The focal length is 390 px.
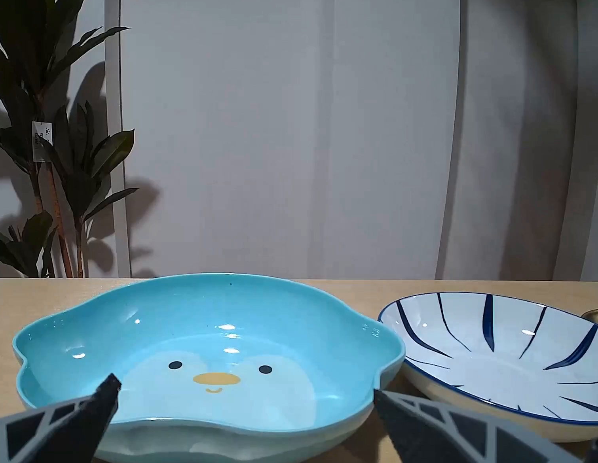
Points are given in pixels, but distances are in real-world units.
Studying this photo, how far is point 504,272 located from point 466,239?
0.970 feet

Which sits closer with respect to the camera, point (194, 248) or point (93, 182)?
point (93, 182)

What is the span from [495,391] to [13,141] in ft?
4.619

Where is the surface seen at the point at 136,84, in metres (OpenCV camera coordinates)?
(-0.634, -0.602, 1.506)

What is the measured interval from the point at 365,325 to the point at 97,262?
4.587 feet

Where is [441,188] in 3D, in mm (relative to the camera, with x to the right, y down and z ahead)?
(570, -178, 1589)

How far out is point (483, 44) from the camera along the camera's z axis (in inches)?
68.34

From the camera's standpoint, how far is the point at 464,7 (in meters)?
1.692

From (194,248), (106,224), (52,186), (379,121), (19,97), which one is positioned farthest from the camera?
(194,248)

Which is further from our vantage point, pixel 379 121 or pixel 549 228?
pixel 549 228

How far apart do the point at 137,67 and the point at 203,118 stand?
0.328 meters

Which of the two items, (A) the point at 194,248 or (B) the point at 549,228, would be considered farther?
(B) the point at 549,228

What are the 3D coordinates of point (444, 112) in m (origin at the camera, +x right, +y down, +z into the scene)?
(0.562, -0.463, 1.541)

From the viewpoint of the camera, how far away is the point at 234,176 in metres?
1.634

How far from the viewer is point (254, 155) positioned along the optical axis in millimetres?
1636

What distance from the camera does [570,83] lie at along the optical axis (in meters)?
1.842

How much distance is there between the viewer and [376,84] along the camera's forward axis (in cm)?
147.6

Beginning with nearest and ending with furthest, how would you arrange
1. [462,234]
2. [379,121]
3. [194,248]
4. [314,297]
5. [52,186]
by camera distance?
[314,297]
[52,186]
[379,121]
[194,248]
[462,234]

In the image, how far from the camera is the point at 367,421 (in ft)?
0.742

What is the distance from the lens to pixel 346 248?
1.559 metres

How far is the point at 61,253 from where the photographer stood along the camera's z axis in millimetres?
1301

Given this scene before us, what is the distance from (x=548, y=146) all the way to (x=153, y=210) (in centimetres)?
187.2

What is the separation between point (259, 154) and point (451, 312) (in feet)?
4.515
